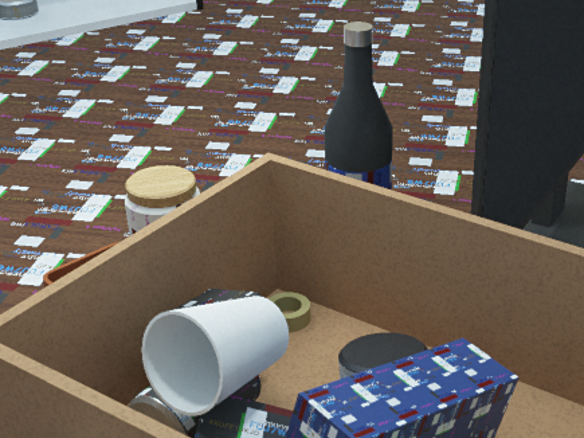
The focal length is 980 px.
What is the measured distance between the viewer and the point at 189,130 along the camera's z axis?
1540 millimetres

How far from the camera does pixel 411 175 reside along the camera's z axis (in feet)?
4.553

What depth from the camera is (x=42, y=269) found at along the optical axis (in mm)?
1209

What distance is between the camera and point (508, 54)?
0.904m

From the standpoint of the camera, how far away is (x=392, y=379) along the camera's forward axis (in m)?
0.804

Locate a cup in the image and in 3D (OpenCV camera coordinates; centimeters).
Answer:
[193,359], at (-8.5, 12.3, 86.4)

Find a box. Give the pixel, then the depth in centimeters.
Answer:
(394,422), 74.9 centimeters

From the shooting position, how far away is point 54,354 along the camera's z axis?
877 mm

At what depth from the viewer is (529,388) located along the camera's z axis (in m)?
0.971
